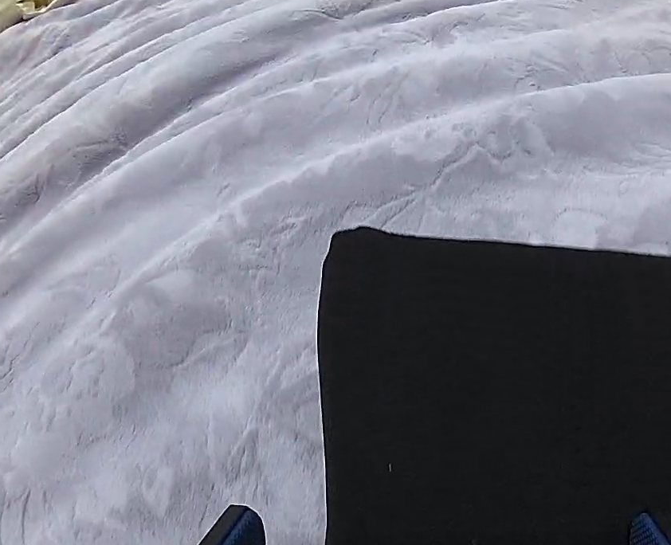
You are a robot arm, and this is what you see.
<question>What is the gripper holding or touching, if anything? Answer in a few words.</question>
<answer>Nothing is visibly gripped.</answer>
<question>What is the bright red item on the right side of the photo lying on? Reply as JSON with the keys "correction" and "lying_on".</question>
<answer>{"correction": "The item on the right is black, not bright red.", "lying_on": "pale, soft-looking fabric"}</answer>
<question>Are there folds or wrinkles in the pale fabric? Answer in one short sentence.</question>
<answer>Yes, the pale fabric has folds and wrinkles.</answer>
<question>From the viewpoint of this shot, is the spot near (602, 469) under 7 cm away? Return a boolean.</question>
<answer>false</answer>
<question>Taking 10 cm as the threshold, is the surface at (142, 213) beyond it from the camera? Return a boolean.</question>
<answer>true</answer>
